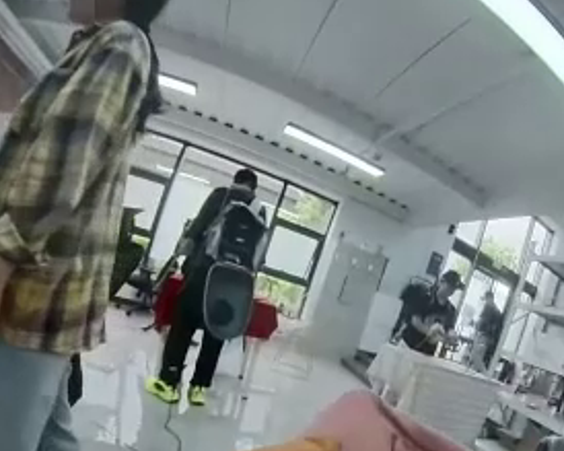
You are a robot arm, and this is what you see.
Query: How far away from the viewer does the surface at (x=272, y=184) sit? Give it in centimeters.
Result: The depth is 552.3cm.
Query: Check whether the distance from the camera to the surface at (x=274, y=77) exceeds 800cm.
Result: no
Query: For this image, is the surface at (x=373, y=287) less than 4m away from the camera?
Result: no
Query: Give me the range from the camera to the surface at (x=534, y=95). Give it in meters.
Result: 1.912m from the camera.
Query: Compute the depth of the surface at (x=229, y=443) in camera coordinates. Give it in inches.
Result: Estimated at 63.3in.
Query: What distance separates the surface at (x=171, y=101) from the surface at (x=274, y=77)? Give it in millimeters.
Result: roughly 2269mm
